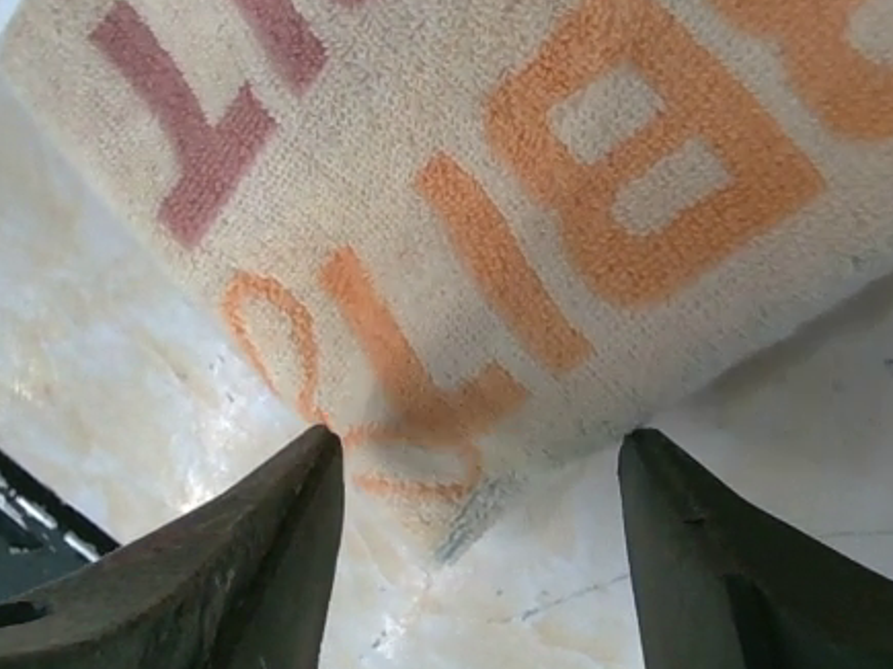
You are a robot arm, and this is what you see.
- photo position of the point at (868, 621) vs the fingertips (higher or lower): lower
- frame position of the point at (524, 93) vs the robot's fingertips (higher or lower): higher
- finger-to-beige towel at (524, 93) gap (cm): 5.7
